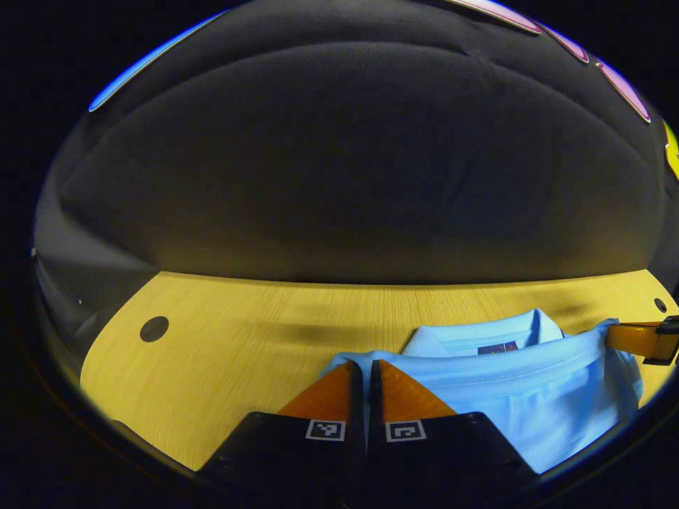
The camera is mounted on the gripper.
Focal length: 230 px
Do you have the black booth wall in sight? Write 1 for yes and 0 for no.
1
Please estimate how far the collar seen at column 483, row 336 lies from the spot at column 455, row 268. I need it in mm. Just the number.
85
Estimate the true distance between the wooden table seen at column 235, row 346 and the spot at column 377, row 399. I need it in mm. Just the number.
167
